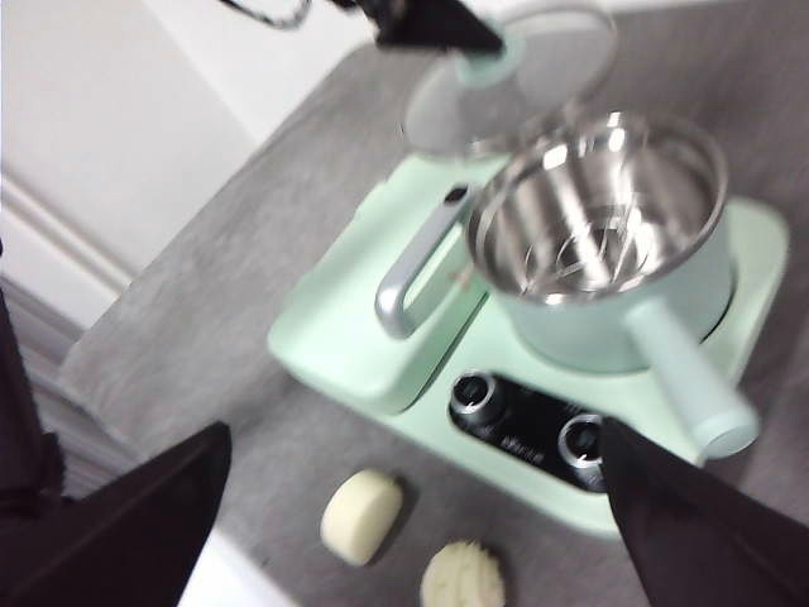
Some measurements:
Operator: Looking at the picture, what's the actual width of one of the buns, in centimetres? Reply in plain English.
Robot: Somewhere near 5.1 cm.
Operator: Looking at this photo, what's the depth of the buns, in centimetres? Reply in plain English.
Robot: The buns sit about 41.0 cm away.
